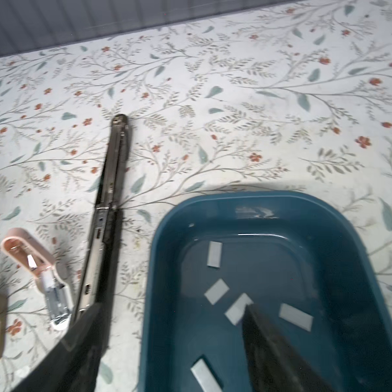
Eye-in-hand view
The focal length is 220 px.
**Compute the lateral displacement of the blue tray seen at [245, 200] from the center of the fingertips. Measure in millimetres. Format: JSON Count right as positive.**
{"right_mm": 67}

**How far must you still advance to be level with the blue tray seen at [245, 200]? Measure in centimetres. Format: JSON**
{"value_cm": 11.2}

